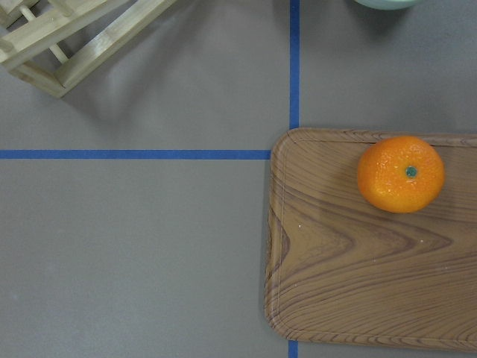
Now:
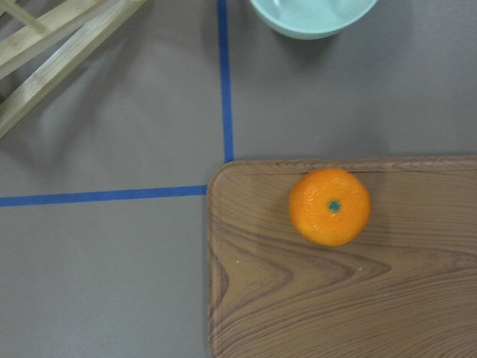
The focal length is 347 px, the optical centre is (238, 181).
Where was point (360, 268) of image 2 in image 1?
[422, 240]
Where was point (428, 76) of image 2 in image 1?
out of view
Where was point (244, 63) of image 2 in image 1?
[315, 31]
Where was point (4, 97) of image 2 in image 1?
[73, 51]
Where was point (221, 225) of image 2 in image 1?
[285, 189]
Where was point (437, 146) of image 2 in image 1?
out of view
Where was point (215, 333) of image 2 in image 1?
[272, 295]
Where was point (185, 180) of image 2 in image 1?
[250, 144]
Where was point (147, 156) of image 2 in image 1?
[213, 118]
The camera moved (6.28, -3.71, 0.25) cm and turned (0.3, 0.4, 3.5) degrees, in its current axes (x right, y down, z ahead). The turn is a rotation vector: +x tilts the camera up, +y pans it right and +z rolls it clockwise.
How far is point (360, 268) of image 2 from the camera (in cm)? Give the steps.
Same point in image 1: (422, 240)
Lens distortion: small
Without the rotation = (422, 240) rotated by (-0.3, -0.4, -3.5) degrees = (422, 230)
Parallax in x = 422 − 360 = 62 px
Pixels from centre = 422 − 238 = 184 px
Depth = (focal length × move right − pixels from centre × move ahead) ÷ parallax = (347 × 6.28 − 184 × 0.25) ÷ 62 = (2179.16 − 46) ÷ 62 = 2133.16 ÷ 62 = 34.4 cm
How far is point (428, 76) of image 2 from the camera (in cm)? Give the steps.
Same point in image 1: out of view, so can't triangulate
Estimated depth ≈ 35.7 cm
